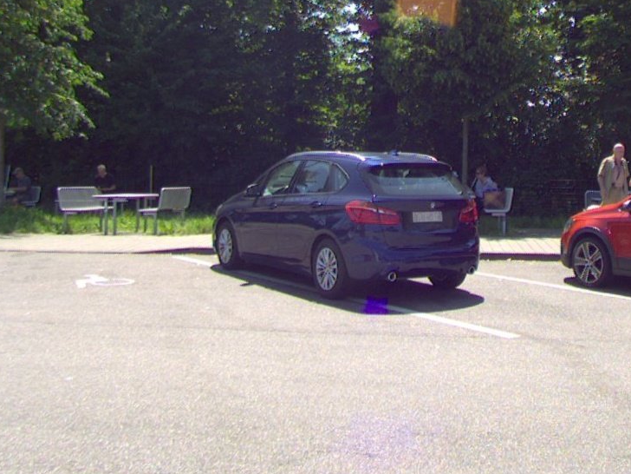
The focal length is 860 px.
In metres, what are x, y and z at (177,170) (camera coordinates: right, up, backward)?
(-4.92, 2.30, -31.08)

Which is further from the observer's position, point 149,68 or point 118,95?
point 118,95

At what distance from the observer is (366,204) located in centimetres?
880

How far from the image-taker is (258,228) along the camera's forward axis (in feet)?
35.2

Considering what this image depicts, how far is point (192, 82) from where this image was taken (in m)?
27.0

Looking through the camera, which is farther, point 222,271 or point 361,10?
point 361,10

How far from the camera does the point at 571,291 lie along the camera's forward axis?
9.77 meters

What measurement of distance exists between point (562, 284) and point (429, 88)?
922 centimetres

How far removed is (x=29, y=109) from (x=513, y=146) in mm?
14297

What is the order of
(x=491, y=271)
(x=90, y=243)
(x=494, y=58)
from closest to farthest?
(x=491, y=271) < (x=90, y=243) < (x=494, y=58)

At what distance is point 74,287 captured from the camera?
10.0 meters

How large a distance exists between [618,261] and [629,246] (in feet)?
0.79

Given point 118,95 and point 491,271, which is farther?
point 118,95

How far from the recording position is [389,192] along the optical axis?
897 cm

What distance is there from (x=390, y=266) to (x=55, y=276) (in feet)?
14.8

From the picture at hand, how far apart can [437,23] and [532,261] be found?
6.97 metres

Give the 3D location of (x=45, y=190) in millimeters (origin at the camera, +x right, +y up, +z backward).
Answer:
(-8967, 1534, -29325)

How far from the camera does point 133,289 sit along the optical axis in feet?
32.4

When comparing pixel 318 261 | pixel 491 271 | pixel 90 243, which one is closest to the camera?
pixel 318 261

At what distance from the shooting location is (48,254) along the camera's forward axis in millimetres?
13332

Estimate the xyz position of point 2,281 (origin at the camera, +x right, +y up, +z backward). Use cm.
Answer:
(-370, -49, -1055)

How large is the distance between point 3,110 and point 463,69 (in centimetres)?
925

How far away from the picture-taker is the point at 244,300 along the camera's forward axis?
357 inches
